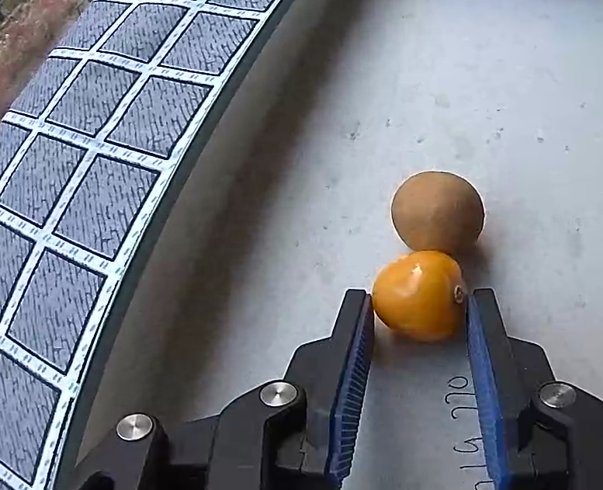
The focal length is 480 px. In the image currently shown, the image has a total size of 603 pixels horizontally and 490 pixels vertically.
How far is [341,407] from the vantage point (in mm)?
82

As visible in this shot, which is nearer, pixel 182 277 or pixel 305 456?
pixel 305 456

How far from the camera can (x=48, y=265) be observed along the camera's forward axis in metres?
0.159

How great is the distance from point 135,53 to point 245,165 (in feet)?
0.299

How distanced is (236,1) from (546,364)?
20.0 centimetres

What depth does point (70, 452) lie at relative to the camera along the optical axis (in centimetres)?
9.8

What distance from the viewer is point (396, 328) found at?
0.375 ft

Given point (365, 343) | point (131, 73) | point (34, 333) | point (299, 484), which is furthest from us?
point (131, 73)

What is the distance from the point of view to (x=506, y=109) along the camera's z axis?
0.153m

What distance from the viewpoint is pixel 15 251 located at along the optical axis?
163 millimetres

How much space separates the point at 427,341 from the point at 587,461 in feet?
0.192

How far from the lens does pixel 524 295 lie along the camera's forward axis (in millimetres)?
125

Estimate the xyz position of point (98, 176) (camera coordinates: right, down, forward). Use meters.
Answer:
(-0.079, -0.023, 0.172)

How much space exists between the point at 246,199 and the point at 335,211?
2.9cm

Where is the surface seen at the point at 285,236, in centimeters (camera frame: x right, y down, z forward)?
(-0.5, -0.3, 14.6)

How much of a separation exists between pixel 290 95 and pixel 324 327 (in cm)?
8.6

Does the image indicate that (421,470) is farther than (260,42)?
No

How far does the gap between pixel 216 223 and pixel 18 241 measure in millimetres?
88

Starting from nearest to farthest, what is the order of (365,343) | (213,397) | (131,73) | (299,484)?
(299,484), (365,343), (213,397), (131,73)

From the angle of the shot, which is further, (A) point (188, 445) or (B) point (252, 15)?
(B) point (252, 15)

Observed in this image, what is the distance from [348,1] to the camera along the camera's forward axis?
0.624 ft

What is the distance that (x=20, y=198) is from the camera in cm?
17.3

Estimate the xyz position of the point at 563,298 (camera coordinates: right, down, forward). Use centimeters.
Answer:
(7.4, 1.7, 12.2)
